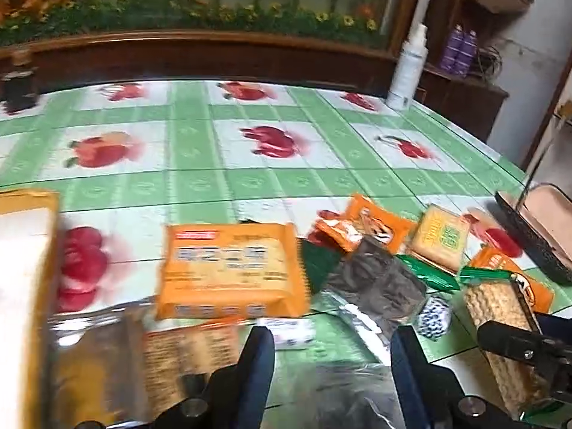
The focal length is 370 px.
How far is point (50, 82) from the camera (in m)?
0.865
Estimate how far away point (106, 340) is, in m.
0.159
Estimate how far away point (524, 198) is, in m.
0.426
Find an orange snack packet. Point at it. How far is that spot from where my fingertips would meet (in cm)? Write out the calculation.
Where the fingertips would meet: pixel (331, 334), depth ≈ 13.1 cm
Orange snack packet: pixel (240, 270), depth ≈ 22.8 cm
Ahead = object depth - fingertip depth = 22.8 - 13.1 = 9.7 cm
Right of the fingertips ≈ -5.8 cm
Down from the fingertips ≈ -1.5 cm
Straight-line distance = √(ahead² + right² + down²) = √(9.7² + (-5.8)² + (-1.5)²) = 11.4 cm
